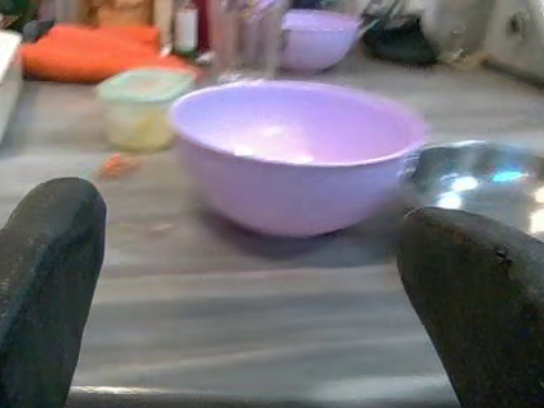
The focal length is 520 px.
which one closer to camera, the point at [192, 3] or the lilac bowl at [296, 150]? lilac bowl at [296, 150]
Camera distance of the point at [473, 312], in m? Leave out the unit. 0.083
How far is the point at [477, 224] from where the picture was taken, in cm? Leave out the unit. 9.0
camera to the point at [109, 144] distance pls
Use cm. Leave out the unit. 39.8
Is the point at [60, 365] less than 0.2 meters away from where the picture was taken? yes
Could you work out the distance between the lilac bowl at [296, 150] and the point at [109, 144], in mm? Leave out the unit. 153
